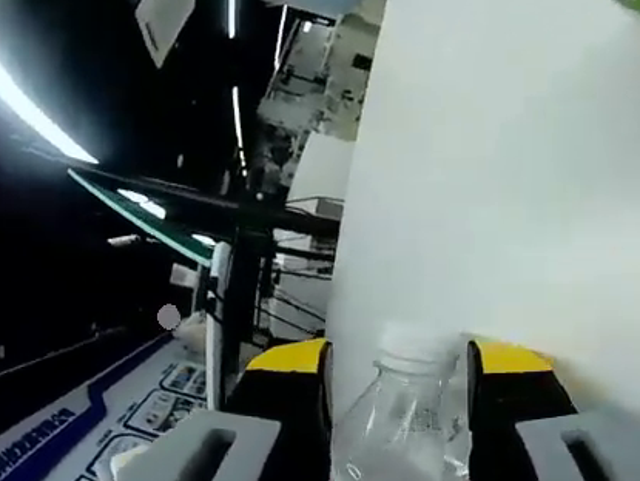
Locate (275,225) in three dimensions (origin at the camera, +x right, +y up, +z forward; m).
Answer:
(-0.073, 0.022, 0.525)

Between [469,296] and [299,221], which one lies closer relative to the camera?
[469,296]

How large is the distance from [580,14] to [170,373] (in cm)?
436.0

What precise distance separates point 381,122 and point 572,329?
1.062 feet

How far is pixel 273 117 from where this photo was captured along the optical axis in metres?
4.967

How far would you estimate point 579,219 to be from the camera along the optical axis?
82 millimetres

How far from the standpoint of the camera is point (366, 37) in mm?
3392

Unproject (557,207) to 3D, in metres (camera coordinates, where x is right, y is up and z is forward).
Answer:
(0.083, 0.010, 0.093)

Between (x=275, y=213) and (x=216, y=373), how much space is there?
0.879ft

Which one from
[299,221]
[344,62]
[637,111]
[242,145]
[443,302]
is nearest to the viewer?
[637,111]

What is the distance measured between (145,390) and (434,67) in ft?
12.351

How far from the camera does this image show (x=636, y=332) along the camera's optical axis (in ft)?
0.176

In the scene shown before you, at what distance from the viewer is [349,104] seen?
4.331 meters

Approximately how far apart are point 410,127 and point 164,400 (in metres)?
3.582

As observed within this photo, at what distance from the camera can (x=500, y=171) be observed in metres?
0.130

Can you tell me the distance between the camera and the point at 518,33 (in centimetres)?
11.9

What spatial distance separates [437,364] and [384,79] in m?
0.384

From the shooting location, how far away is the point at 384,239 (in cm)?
27.2

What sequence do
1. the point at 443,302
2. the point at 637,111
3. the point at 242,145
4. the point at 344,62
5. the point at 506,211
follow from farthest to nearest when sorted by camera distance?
the point at 242,145, the point at 344,62, the point at 443,302, the point at 506,211, the point at 637,111

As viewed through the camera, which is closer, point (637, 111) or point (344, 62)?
point (637, 111)

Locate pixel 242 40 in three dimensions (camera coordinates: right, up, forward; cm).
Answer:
(-147.1, 322.6, 462.7)

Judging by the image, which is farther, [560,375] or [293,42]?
[293,42]

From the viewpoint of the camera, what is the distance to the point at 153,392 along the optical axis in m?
2.897
